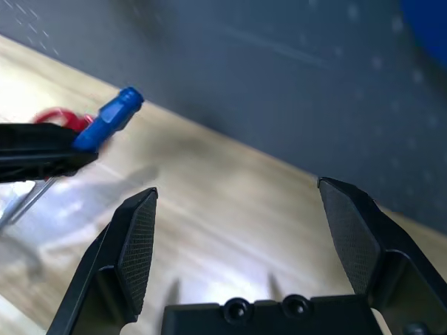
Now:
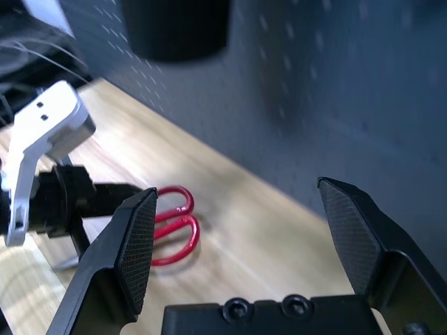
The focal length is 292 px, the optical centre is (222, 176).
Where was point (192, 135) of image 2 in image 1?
[73, 67]
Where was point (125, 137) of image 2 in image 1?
out of view
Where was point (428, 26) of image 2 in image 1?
out of view
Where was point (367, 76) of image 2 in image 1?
out of view
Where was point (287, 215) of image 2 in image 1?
[174, 130]
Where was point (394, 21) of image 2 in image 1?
out of view
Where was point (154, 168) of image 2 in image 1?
[32, 105]
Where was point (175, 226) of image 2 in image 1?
hidden
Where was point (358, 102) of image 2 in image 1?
out of view
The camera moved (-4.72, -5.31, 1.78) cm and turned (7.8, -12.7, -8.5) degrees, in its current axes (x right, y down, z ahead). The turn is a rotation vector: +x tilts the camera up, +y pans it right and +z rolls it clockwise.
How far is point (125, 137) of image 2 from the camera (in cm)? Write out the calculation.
Same point in image 1: out of view, so can't triangulate
Depth ≈ 43.3 cm
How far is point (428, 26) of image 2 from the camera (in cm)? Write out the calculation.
Same point in image 1: out of view, so can't triangulate
Depth ≈ 16.0 cm
